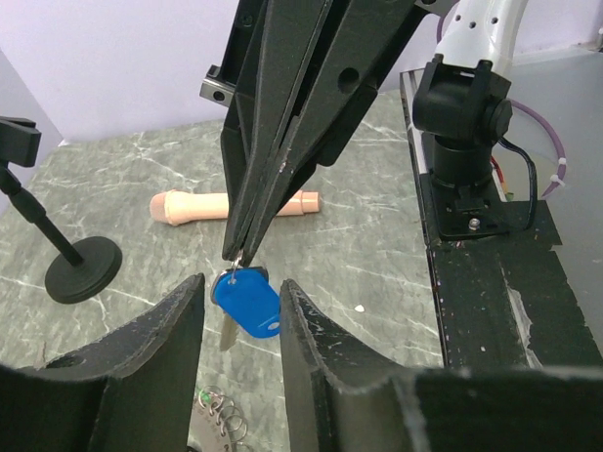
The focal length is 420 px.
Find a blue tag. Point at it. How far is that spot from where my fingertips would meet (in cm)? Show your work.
Where the fingertips would meet: pixel (241, 286), depth ≈ 14.9 cm
Blue tag: pixel (246, 298), depth ≈ 17.3 cm
Forward = object depth − fingertip depth = 17.3 − 14.9 = 2.4 cm
Right of the fingertips ≈ 0.1 cm
Down from the fingertips ≈ 0.8 cm
Distance = √(forward² + right² + down²) = √(2.4² + 0.1² + 0.8²) = 2.5 cm
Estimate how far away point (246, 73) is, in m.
0.187
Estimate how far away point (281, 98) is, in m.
0.158
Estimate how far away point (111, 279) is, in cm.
56.3
